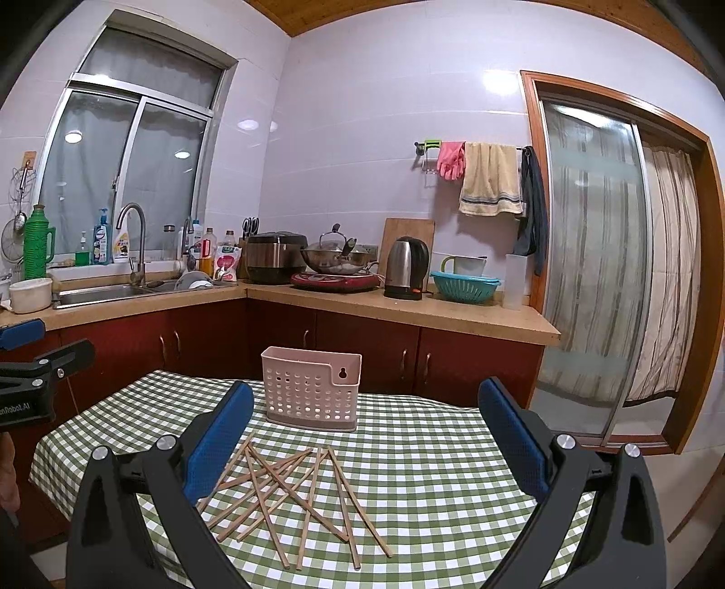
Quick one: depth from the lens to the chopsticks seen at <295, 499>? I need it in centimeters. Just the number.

31.7

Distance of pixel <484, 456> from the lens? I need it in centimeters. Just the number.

42.7

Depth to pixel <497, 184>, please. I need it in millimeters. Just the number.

1056

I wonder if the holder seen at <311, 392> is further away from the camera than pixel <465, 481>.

yep

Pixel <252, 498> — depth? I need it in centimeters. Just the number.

30.1

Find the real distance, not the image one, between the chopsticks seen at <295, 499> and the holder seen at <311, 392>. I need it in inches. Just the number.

8.1

